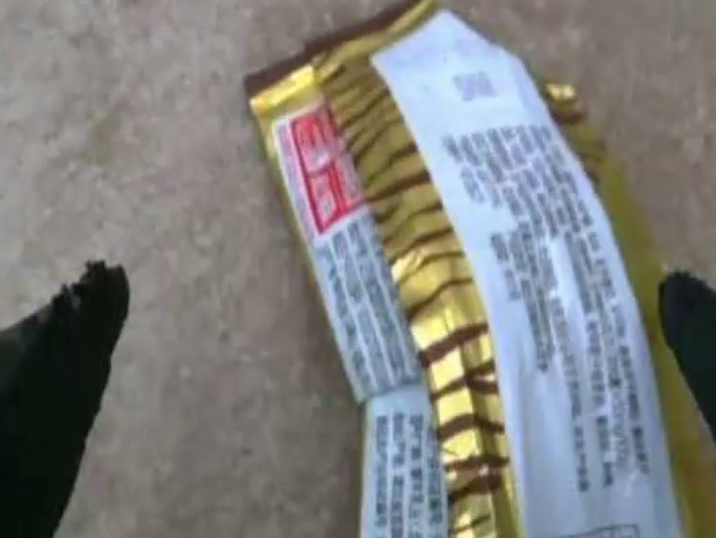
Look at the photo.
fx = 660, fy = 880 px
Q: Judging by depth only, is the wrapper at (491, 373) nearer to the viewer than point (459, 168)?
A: yep
